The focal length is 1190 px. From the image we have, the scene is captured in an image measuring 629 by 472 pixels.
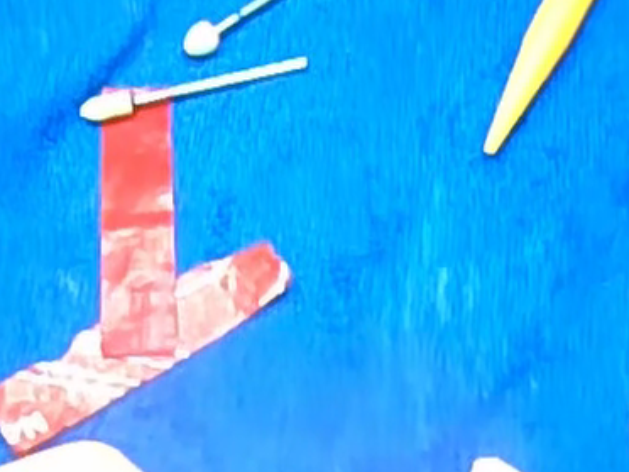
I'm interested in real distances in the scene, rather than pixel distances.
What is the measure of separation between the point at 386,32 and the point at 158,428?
0.10 metres

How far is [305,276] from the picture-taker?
22.3 cm

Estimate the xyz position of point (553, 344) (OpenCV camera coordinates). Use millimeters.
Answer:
(43, 19, 218)

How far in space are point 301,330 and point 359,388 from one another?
0.049 feet

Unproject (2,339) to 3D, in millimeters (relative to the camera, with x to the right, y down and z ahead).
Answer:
(-58, 19, 218)

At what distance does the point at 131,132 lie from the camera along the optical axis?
23.6cm

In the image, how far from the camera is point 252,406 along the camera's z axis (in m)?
0.21

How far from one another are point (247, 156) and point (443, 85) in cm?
4.3

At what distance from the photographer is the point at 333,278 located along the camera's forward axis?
223mm

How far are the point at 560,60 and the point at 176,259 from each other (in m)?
0.09

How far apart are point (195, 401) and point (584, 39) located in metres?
0.11

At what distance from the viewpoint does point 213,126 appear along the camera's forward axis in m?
0.24

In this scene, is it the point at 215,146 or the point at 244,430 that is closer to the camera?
the point at 244,430

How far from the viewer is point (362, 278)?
0.22m

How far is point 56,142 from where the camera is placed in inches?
9.19

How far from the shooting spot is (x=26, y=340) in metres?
0.22

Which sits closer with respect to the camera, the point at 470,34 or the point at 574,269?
the point at 574,269

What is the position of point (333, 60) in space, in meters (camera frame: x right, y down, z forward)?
(0.004, -0.036, 0.246)

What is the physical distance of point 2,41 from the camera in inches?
9.70

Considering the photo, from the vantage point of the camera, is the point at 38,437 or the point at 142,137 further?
the point at 142,137

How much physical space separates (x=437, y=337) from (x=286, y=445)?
0.112 feet
